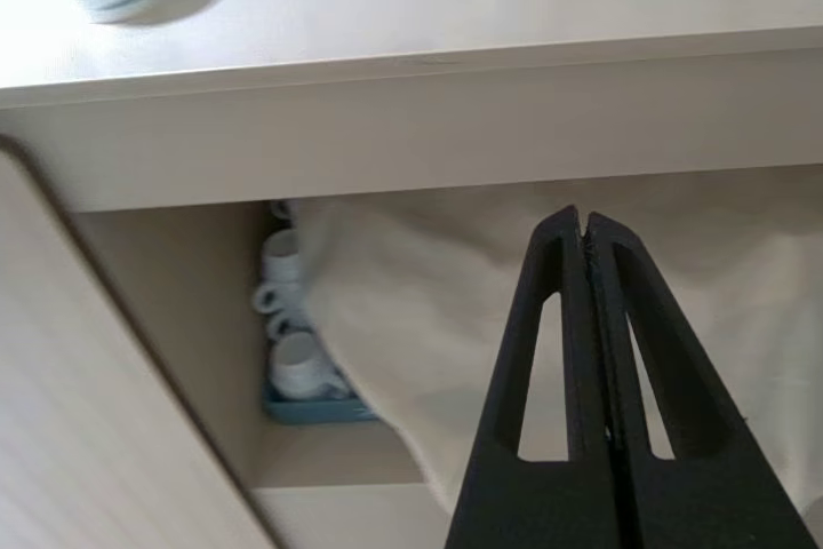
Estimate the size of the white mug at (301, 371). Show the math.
Real size ~ 7.8 cm
Opposite edges: (280, 339), (318, 397)
Size in the image = sqrt((318 - 280)**2 + (397 - 339)**2) = 69 px
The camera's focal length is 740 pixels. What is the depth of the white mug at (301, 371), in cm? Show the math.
Depth = focal length * real size / size in the image = 740 * 7.8 / 69 = 83.7 cm
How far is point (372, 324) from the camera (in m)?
0.77
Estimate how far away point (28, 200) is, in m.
0.51
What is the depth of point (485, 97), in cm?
46.5
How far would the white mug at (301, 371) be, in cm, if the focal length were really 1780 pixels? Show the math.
Depth = focal length * real size / size in the image = 1780 * 7.8 / 69 = 201.2 cm
